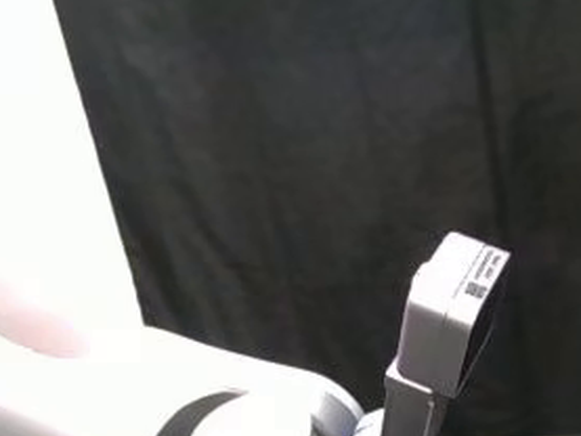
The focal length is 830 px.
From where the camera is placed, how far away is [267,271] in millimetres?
1356

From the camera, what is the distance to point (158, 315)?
1424 millimetres

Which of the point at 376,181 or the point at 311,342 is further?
the point at 311,342

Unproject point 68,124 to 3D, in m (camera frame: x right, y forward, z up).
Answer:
(-0.524, 2.184, 0.215)

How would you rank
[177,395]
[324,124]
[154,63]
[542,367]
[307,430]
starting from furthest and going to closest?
[154,63] → [324,124] → [542,367] → [177,395] → [307,430]

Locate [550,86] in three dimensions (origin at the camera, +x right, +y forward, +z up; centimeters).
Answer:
(34.7, 110.0, 17.8)

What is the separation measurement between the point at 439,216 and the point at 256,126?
0.32 m

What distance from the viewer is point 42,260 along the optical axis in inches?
90.69

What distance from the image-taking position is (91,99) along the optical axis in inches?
55.70

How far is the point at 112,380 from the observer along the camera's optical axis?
0.45 m

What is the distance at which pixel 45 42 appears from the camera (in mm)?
2162

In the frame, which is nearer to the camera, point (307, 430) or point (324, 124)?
point (307, 430)

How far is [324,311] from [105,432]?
0.92 m

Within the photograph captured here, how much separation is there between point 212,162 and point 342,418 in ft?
3.25

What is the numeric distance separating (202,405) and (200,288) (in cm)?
98.5

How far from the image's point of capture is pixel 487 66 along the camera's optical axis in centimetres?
113.8

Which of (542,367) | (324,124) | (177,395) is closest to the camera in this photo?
(177,395)

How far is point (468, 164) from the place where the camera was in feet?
3.85

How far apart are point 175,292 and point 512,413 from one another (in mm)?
589

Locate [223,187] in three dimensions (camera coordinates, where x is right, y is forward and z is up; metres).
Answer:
(-0.101, 1.366, 0.044)

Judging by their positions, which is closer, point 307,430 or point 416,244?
point 307,430

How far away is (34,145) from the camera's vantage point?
223.5 cm

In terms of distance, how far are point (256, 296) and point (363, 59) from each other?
1.369ft
